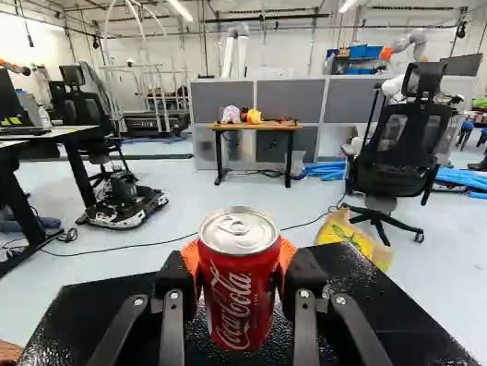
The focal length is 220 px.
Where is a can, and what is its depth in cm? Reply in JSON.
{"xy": [240, 237], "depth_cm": 15.3}
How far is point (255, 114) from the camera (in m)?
2.419
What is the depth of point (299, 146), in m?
2.950
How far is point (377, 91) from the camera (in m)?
1.952
